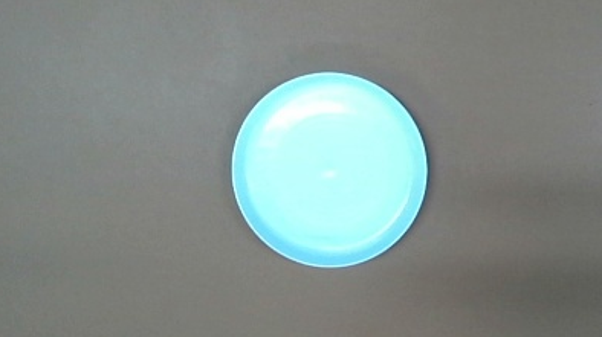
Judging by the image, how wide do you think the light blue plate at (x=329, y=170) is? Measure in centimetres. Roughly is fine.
about 19 centimetres

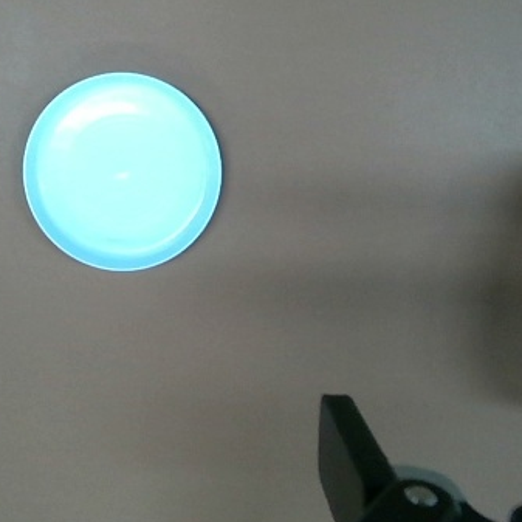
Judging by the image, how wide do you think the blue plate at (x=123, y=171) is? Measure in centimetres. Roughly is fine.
about 19 centimetres

